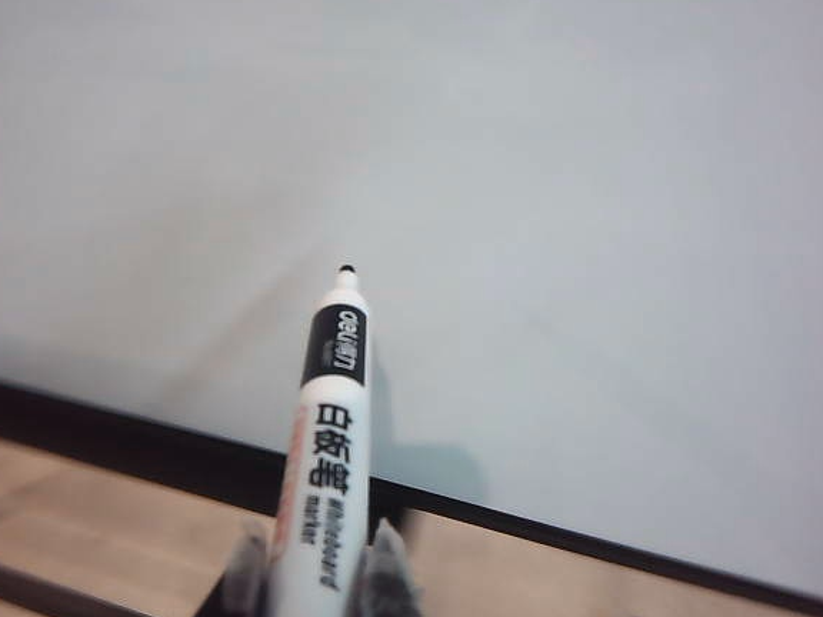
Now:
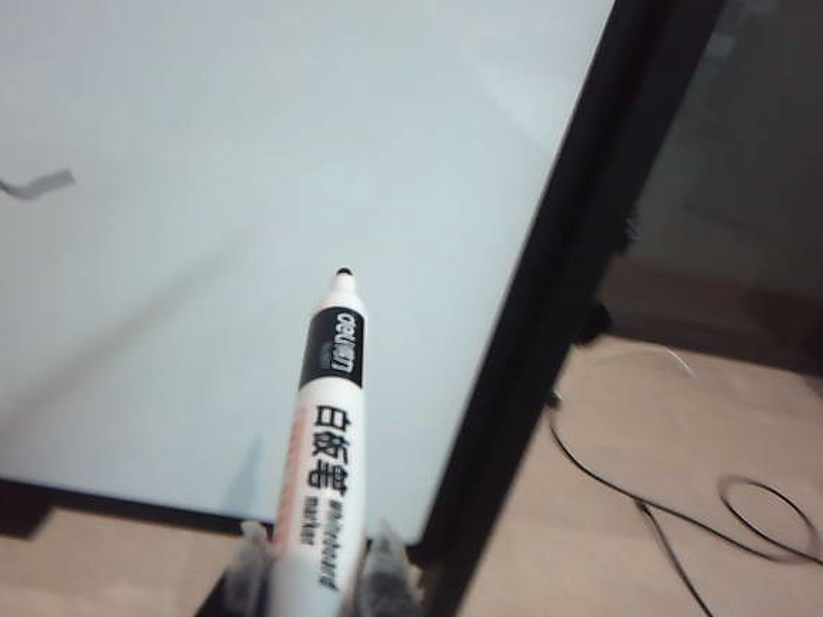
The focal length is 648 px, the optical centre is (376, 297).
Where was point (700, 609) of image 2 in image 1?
out of view
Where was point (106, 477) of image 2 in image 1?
[451, 487]
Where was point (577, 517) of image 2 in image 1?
out of view
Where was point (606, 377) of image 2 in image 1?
out of view
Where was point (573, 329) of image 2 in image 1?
out of view
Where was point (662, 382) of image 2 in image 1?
out of view
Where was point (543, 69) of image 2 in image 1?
out of view
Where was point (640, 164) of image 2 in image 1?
out of view
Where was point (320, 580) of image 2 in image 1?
on the gripper
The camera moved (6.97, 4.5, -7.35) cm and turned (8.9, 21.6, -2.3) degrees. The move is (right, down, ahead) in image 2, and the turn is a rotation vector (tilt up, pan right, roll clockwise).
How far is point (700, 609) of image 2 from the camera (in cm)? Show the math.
In image 1: out of view, so can't triangulate
Depth ≈ 131.2 cm
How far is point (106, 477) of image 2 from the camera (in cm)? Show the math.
In image 1: (451, 487)
Lens distortion: small
Without the rotation = (451, 487) rotated by (-8.9, -21.6, 2.3) degrees = (188, 610)
Parallax in y = 610 - 477 = 133 px
Pixels from centre = 610 - 297 = 313 px
Depth = (focal length * move down - pixels from centre * move ahead) / parallax = (648 * 4.5 - 313 * (-7.35)) / 133 = (2916 - (-2300.55)) / 133 = 5216.55 / 133 = 39.2 cm
